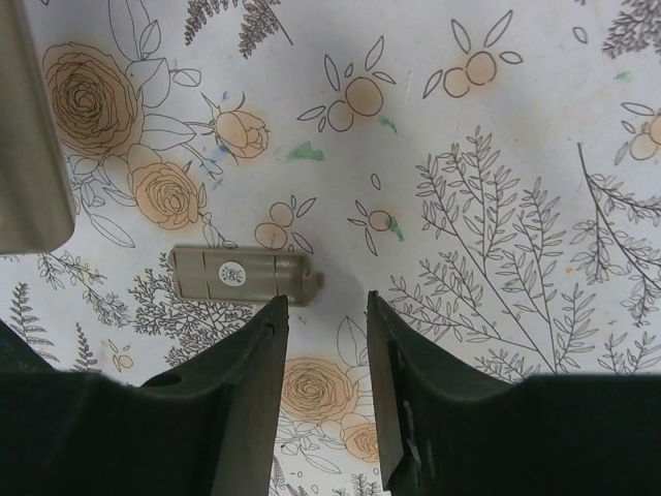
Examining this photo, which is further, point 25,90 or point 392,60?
point 392,60

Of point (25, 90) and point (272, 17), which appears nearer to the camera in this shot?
point (25, 90)

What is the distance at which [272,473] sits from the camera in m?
0.214

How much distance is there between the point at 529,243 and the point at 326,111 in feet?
0.280

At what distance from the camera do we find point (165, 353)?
18.8cm

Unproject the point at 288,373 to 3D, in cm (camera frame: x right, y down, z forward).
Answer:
(-1.9, 5.5, 18.4)

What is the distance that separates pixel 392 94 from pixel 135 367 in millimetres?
168

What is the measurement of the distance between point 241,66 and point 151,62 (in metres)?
0.031

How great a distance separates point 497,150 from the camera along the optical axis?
0.437 ft

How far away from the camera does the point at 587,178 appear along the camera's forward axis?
134mm

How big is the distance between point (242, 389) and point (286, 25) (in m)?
0.109

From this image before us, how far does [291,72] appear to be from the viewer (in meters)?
0.131

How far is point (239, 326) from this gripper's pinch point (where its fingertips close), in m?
0.048

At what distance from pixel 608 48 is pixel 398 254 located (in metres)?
0.090

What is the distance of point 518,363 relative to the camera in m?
0.167

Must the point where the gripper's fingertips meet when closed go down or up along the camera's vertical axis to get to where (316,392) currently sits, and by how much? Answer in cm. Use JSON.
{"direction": "down", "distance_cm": 4.5}

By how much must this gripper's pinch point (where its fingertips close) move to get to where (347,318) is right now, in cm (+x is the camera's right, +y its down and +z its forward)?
(0.8, 0.8, 1.8)

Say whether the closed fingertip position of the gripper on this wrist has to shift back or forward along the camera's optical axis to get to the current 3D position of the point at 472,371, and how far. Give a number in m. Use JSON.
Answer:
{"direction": "back", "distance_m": 0.068}

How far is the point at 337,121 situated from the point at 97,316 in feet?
0.456

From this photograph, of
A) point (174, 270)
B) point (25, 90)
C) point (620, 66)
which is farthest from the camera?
point (174, 270)

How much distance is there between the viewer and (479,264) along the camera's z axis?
0.494 feet

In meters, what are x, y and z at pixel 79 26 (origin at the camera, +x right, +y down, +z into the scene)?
(-0.083, -0.075, 0.132)

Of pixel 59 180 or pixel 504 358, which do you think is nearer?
pixel 59 180

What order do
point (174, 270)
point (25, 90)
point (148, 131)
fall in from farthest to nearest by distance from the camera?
point (174, 270)
point (148, 131)
point (25, 90)

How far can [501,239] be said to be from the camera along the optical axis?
146mm

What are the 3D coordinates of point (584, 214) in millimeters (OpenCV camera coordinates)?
(87, -13, 139)

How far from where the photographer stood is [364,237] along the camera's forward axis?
0.152 meters
